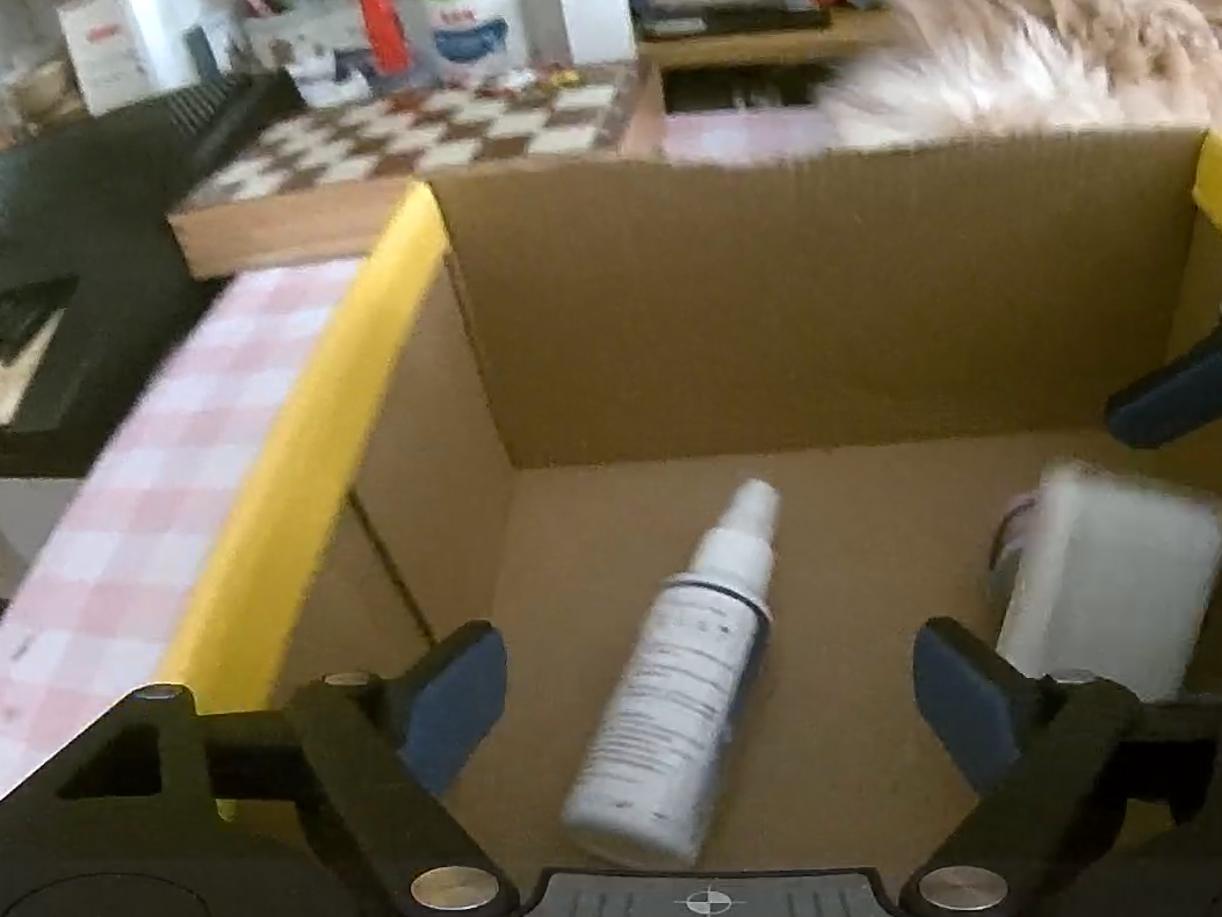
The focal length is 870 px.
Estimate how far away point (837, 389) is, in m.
0.274
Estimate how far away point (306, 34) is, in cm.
62.9
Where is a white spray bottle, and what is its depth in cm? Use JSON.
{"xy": [674, 669], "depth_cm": 20.1}
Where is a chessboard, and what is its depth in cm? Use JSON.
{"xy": [432, 135], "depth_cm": 44.1}
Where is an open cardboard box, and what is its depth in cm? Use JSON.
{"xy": [825, 273], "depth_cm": 24.3}
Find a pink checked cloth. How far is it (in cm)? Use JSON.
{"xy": [152, 461], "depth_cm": 32.8}
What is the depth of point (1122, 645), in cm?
16.3
